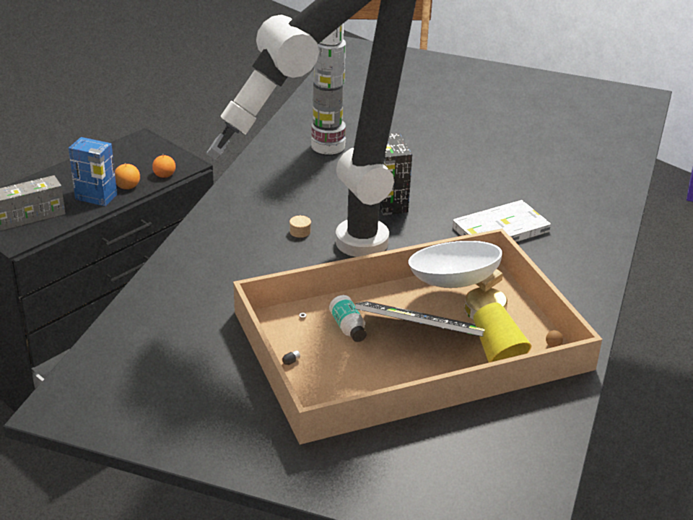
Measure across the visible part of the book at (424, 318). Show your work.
Physical span: about 24.2 cm
Edges: (355, 303), (483, 331)
Span in the image = sqrt((483 - 355)^2 + (331 - 303)^2) = 131 px
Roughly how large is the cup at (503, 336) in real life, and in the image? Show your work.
Physical span: about 11.3 cm
Edges: (492, 303), (510, 356)
Span in the image = sqrt((510 - 492)^2 + (356 - 303)^2) = 56 px
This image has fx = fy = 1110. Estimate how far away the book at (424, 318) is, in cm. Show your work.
Depth = focal length * physical span / span in the image = 1110 * 24.2 / 131 = 205.1 cm
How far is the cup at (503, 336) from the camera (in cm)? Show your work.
Depth = focal length * physical span / span in the image = 1110 * 11.3 / 56 = 224.0 cm
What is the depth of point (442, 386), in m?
1.986
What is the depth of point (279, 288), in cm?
223.4
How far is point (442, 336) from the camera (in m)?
2.186
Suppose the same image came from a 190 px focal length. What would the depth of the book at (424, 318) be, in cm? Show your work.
Depth = focal length * physical span / span in the image = 190 * 24.2 / 131 = 35.1 cm
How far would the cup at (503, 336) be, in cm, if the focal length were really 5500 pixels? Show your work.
Depth = focal length * physical span / span in the image = 5500 * 11.3 / 56 = 1109.8 cm
